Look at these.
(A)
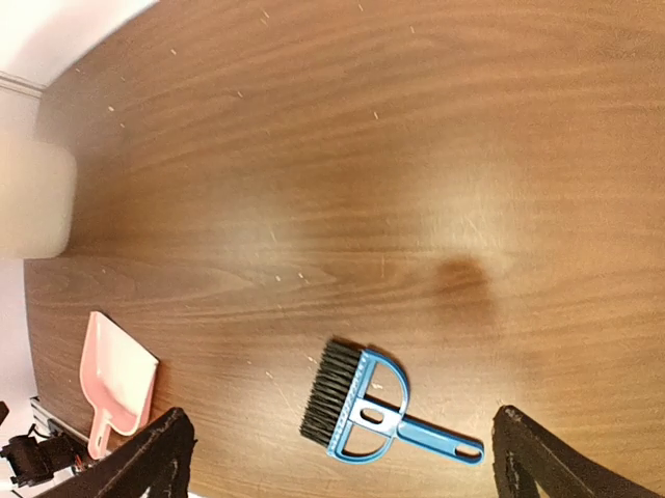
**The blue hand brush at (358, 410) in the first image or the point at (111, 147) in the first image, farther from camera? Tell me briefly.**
Farther: the point at (111, 147) in the first image

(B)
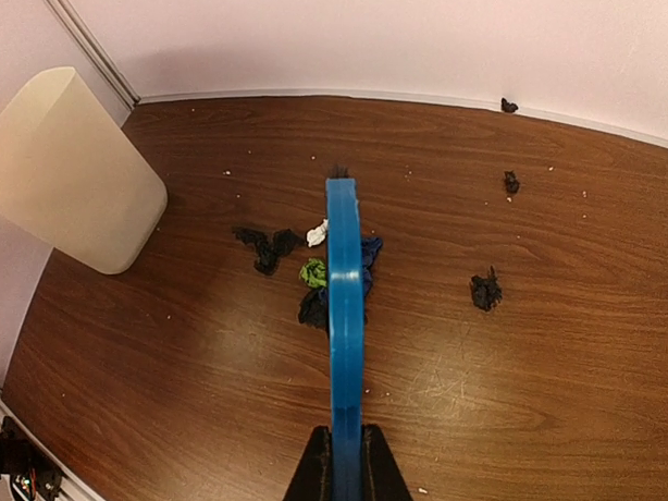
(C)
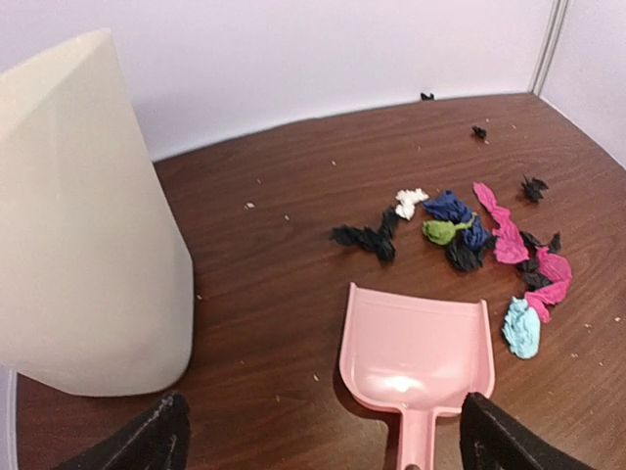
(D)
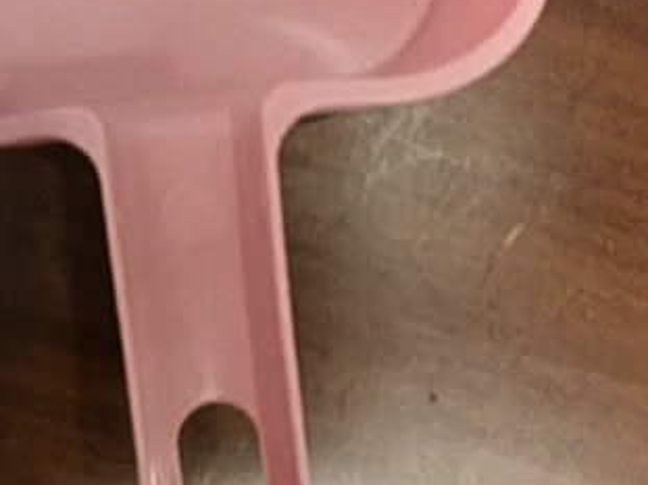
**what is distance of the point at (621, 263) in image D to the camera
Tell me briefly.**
15.7 cm or so.

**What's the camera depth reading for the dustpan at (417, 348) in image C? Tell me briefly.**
Depth: 29.7 cm.

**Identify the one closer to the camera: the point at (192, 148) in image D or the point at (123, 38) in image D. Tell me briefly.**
The point at (192, 148) in image D is in front.

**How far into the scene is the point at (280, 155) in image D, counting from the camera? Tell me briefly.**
Maybe 14.0 cm.

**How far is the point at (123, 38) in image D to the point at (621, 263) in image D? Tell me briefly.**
Looks like 12.2 cm.

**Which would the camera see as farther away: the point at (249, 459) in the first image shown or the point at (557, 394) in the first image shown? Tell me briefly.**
The point at (249, 459) in the first image shown is the farther one.

